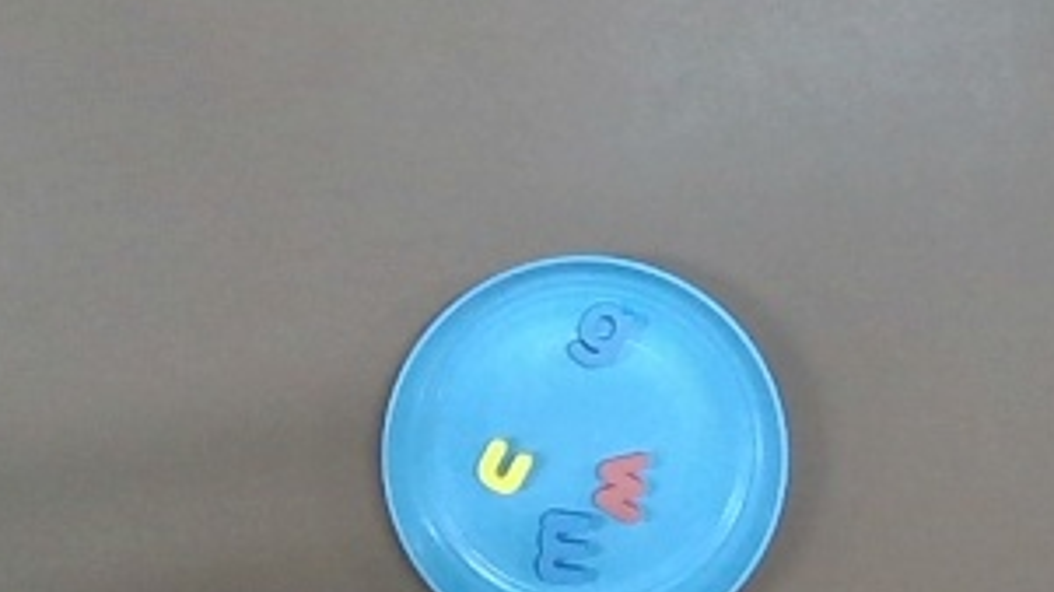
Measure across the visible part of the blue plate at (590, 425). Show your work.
True size ≈ 19.7 cm
Edge pixels: (383, 457), (786, 457)
Size in pixels = 786 - 383 = 403 px
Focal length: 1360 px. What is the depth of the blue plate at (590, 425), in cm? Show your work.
Depth = focal length × true size / size in pixels = 1360 × 19.7 / 403 = 66.5 cm
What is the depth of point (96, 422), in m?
0.69
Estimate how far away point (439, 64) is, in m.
0.68
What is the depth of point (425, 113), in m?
0.68
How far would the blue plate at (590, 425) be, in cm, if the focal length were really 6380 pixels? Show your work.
Depth = focal length × true size / size in pixels = 6380 × 19.7 / 403 = 311.9 cm
